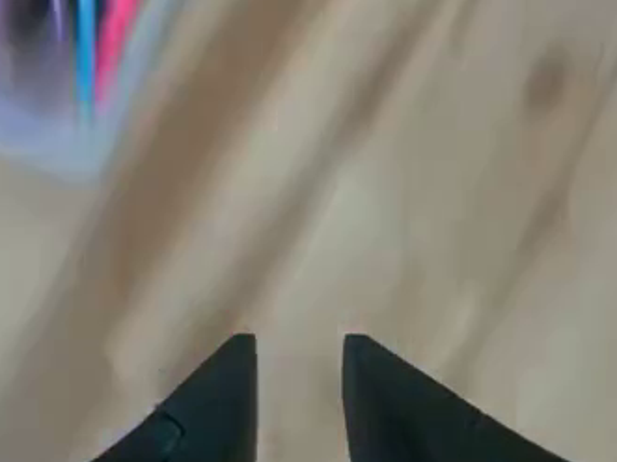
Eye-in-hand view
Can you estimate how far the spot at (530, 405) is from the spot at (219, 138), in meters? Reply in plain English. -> Close to 0.188 metres.
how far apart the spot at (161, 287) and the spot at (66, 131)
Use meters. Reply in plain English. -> Around 0.083 metres, point to point.
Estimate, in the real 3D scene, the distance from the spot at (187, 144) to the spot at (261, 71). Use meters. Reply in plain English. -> They're about 0.050 metres apart.
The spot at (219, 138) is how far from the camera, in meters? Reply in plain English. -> Depth: 0.280 metres.
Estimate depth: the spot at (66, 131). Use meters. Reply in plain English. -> Looks like 0.266 metres.
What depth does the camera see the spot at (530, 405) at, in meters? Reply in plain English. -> That's 0.281 metres.
